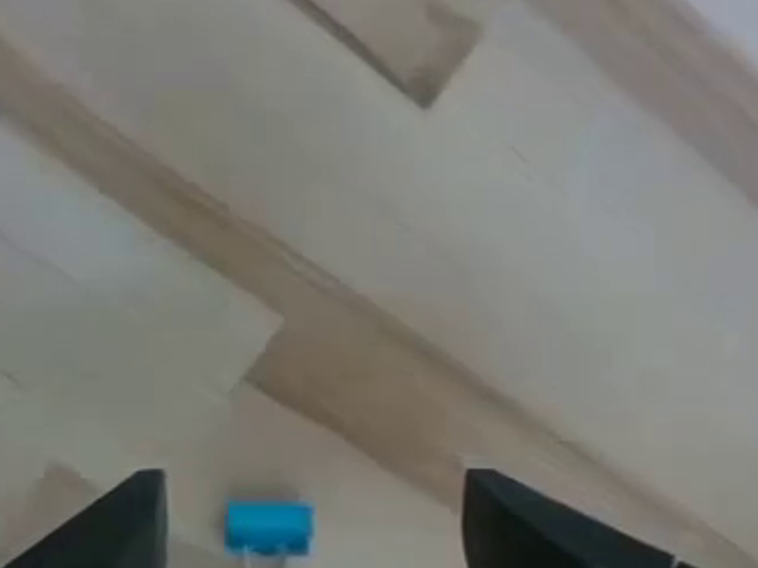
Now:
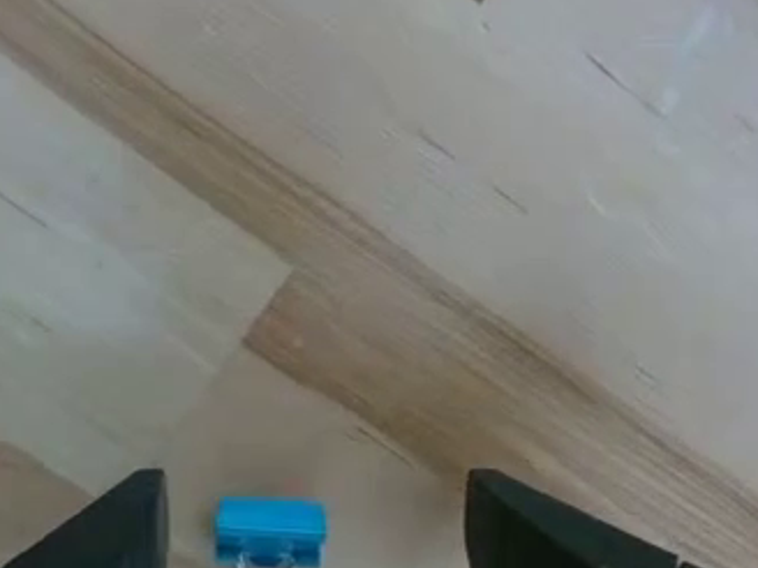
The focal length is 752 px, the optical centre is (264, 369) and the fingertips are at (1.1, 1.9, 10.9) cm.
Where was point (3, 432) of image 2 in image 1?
[55, 455]
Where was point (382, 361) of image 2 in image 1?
[357, 391]
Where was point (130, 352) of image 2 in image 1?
[155, 388]
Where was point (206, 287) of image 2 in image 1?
[214, 336]
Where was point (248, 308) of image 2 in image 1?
[248, 351]
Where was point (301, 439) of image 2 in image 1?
[294, 455]
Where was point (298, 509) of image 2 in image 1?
[291, 510]
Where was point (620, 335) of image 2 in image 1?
[538, 365]
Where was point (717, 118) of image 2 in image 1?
[617, 201]
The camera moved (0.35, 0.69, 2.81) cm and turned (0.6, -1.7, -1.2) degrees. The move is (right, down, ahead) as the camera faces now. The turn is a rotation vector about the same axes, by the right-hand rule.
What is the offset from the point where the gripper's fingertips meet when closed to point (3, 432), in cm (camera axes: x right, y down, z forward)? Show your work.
In image 1: (55, 455)
Lens distortion: small
Without the rotation = (55, 455) rotated by (-0.6, 1.7, 1.2) degrees = (77, 458)
Parallax in x = 77 - 3 = 74 px
Pixels from centre = 77 - 264 = -187 px
Depth = (focal length * move right - pixels from centre * move ahead) / parallax = (752 * 0.35 - (-187) * 2.81) / 74 = (263.2 - (-525.47)) / 74 = 788.67 / 74 = 10.7 cm
Right of the camera = (x - centre x) * depth / focal length = (3 - 264) * 10.7 / 752 = -3.7 cm
Down from the camera = (y - centre y) * depth / focal length = (432 - 369) * 10.7 / 752 = 0.9 cm
Offset = (right, down, depth) - fingertips = (-3.7, 0.9, 10.7) - (1.1, 1.9, 10.9) = (-4.8, -1.0, -0.2) cm
Between the fingers? maybe
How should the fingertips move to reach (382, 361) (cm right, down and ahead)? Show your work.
In image 1: (357, 391)
Lens distortion: small
Without the rotation = (357, 391) rotated by (-0.6, 1.7, 1.2) degrees = (379, 401)
Parallax in y = 401 - 361 = 40 px
Pixels from centre = 401 - 369 = 32 px
Depth = (focal length * move down - pixels from centre * move ahead) / parallax = (752 * 0.69 - 32 * 2.81) / 40 = (518.88 - 89.92) / 40 = 428.96 / 40 = 10.7 cm
Right of the camera = (x - centre x) * depth / focal length = (382 - 264) * 10.7 / 752 = 1.7 cm
Down from the camera = (y - centre y) * depth / focal length = (361 - 369) * 10.7 / 752 = -0.1 cm
Offset = (right, down, depth) - fingertips = (1.7, -0.1, 10.7) - (1.1, 1.9, 10.9) = (0.6, -2.0, -0.2) cm
Between the fingers? no
